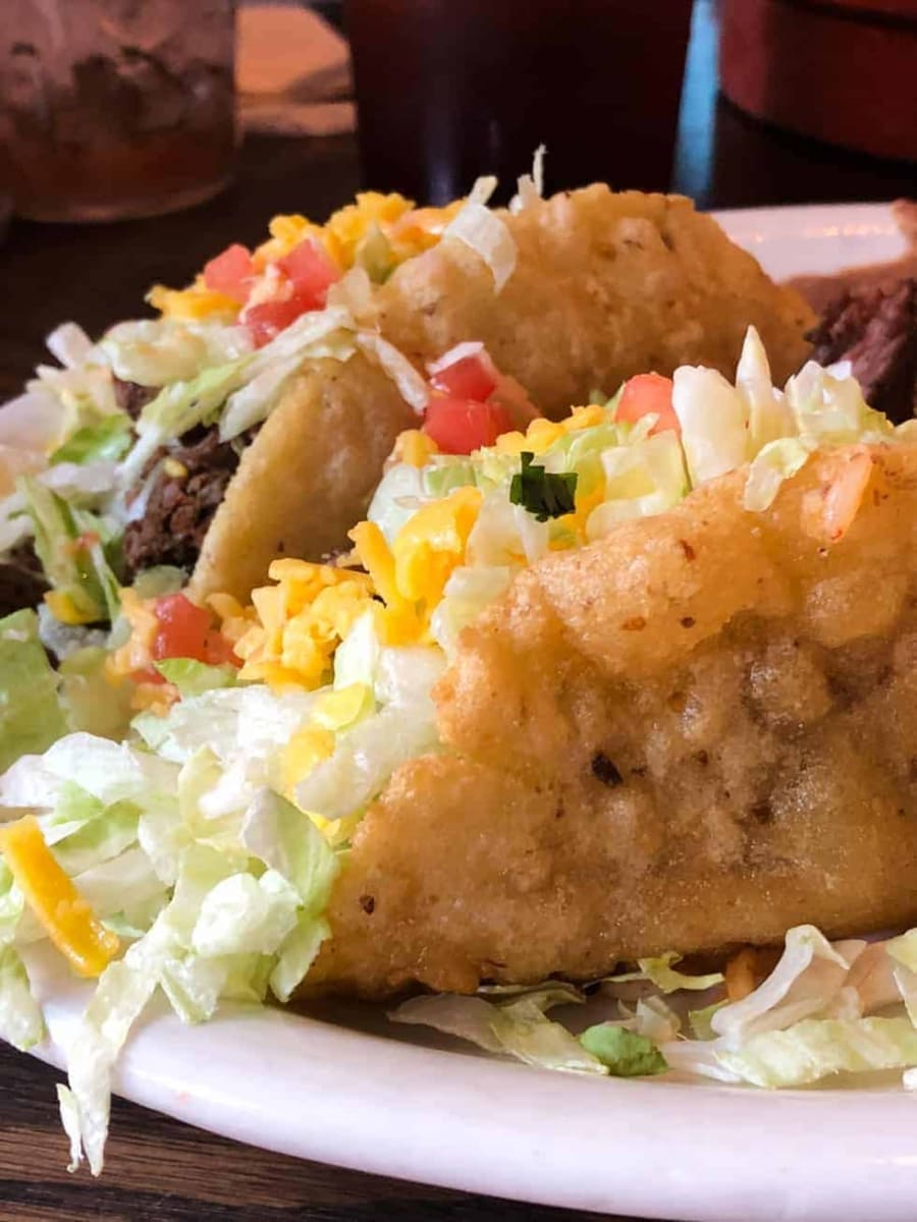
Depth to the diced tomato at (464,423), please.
14.3 inches, roughly.
